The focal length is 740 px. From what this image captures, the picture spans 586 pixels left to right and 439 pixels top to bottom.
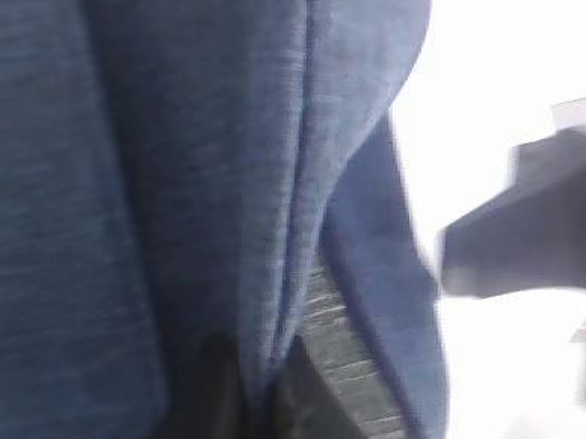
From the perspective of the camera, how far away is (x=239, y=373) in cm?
10.3

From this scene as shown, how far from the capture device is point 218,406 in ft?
0.303

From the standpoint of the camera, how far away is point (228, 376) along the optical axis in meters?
0.101

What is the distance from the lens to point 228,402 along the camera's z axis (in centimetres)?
9.4

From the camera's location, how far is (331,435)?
0.288 feet

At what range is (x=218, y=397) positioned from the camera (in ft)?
0.310
